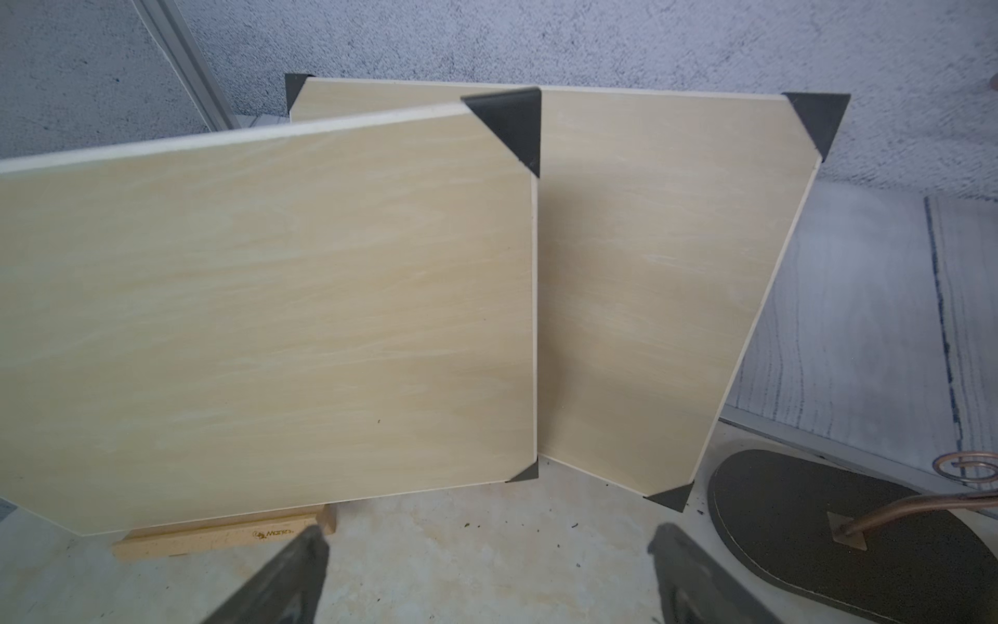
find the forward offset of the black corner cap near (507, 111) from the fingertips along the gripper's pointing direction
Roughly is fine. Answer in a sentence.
Ignoring sideways offset, the black corner cap near (507, 111) is ahead of the fingertips along the approach axis by 9 cm.
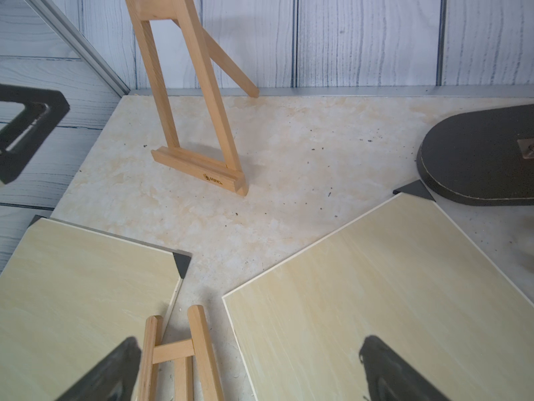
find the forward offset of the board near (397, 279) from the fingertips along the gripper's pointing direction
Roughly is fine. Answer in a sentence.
Ignoring sideways offset, the board near (397, 279) is ahead of the fingertips along the approach axis by 14 cm.
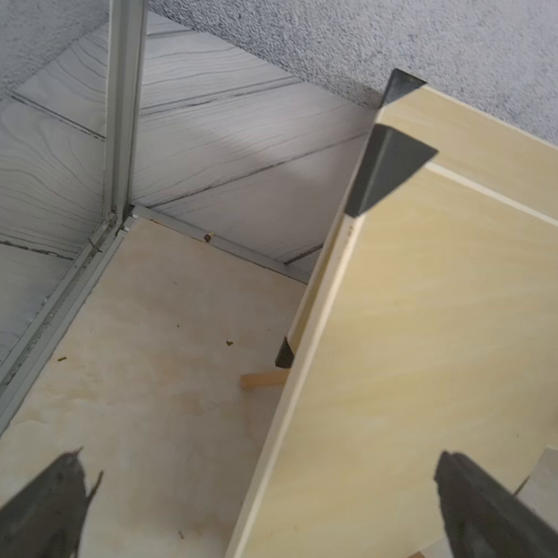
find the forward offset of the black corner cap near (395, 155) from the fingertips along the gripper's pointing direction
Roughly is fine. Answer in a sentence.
Ignoring sideways offset, the black corner cap near (395, 155) is ahead of the fingertips along the approach axis by 9 cm.
